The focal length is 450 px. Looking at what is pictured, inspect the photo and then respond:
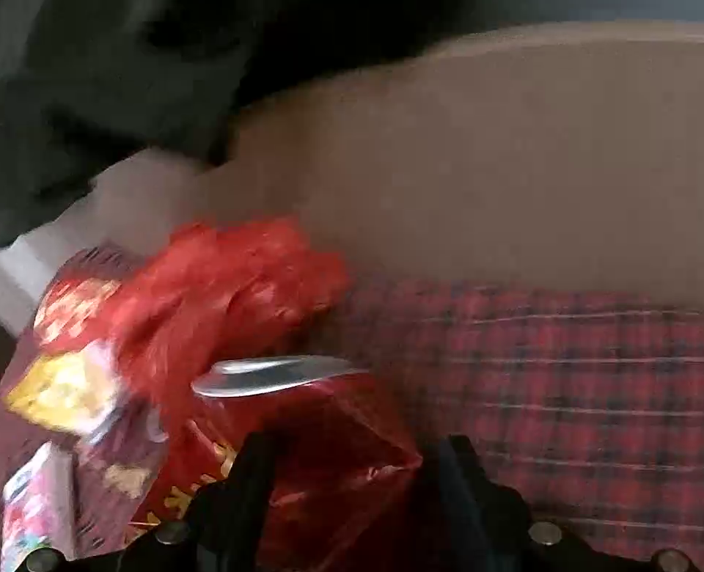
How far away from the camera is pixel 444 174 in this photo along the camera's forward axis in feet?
0.488

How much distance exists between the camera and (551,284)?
15.7 cm

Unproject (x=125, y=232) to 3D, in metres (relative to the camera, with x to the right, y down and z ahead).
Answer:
(-0.188, -0.048, 0.342)

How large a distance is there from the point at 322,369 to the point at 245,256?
0.218 feet

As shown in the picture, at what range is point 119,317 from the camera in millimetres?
163

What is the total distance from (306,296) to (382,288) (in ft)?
0.145

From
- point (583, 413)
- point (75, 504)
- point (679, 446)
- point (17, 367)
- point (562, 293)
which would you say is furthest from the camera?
point (17, 367)

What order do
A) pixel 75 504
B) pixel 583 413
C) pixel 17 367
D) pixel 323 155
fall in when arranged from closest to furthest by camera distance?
pixel 583 413 → pixel 323 155 → pixel 75 504 → pixel 17 367

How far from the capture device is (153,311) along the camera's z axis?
159 mm

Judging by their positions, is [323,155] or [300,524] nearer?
[300,524]

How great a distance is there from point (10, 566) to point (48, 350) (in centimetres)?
13.5

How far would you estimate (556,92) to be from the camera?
4.15 inches

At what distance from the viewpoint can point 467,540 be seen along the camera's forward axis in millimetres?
78

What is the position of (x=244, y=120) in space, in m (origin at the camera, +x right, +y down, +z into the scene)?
(-0.044, -0.069, 0.175)

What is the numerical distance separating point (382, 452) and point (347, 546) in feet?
0.081

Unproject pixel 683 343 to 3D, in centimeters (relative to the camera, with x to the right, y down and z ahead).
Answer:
(10.3, 1.5, 11.2)

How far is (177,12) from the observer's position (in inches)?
3.40

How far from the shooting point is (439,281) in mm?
185

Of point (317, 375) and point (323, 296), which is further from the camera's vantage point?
point (323, 296)

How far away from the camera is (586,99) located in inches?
3.98

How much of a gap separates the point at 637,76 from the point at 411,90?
67mm

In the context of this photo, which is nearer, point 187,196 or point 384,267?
point 384,267

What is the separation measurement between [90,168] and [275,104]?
0.197m
